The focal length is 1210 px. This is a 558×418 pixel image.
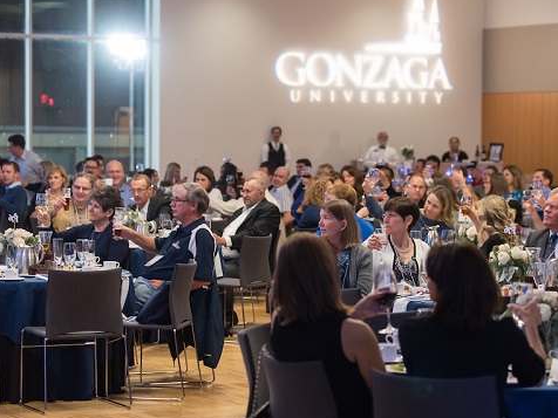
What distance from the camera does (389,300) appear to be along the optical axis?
4.67 m

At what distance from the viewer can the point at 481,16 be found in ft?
73.1

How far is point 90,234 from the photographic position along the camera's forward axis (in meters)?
8.68

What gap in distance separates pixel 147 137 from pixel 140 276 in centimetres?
1146

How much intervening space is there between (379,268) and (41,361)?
3.41 metres

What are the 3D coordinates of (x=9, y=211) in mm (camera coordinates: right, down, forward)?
(-2809, 24, 12637)

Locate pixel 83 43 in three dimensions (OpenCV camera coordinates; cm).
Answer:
(-320, -271, 1982)

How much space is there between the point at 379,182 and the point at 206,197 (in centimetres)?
445

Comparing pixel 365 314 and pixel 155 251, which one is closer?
pixel 365 314

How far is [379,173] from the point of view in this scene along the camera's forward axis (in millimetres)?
12290

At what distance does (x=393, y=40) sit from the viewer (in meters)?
21.7

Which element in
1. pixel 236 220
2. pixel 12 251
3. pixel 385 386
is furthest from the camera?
pixel 236 220

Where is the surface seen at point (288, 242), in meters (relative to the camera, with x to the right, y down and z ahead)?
(0.04, 0.12, 4.39)

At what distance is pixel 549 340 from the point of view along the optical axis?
15.5 ft

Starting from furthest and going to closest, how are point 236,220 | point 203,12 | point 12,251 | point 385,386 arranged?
1. point 203,12
2. point 236,220
3. point 12,251
4. point 385,386

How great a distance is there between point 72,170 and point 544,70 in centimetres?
838

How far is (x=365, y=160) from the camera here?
831 inches

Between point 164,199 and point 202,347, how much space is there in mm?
3752

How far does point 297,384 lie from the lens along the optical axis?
4.32 metres

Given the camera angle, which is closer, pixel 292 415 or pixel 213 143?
pixel 292 415

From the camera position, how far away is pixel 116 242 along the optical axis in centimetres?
860

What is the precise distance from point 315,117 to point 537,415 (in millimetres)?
17053

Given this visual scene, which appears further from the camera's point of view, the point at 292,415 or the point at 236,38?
the point at 236,38
